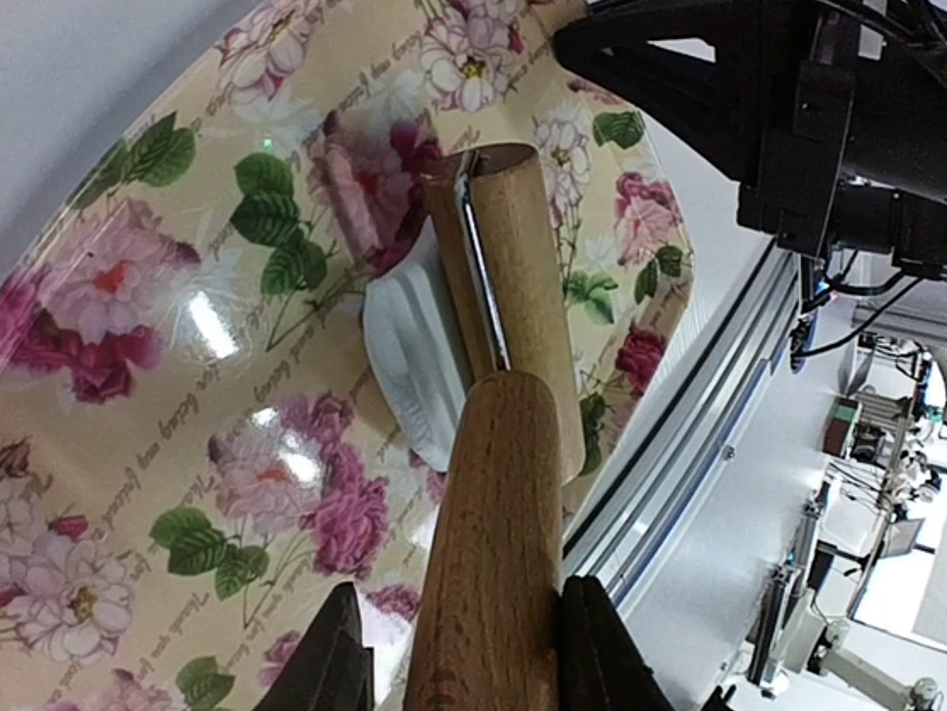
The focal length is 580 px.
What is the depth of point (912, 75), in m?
0.11
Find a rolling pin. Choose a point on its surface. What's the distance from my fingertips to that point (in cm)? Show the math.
Where the fingertips would meet: pixel (465, 607), depth ≈ 9.4 cm
Rolling pin: pixel (505, 176), depth ≈ 13.1 cm
Forward = object depth - fingertip depth = 13.1 - 9.4 = 3.7 cm
Right of the fingertips ≈ 0.9 cm
Down from the fingertips ≈ -8.4 cm
Distance = √(forward² + right² + down²) = √(3.7² + 0.9² + (-8.4)²) = 9.2 cm
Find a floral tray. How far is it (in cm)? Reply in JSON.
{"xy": [174, 456], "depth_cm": 12.0}
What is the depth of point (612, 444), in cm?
23.4
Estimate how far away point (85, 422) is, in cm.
10.5
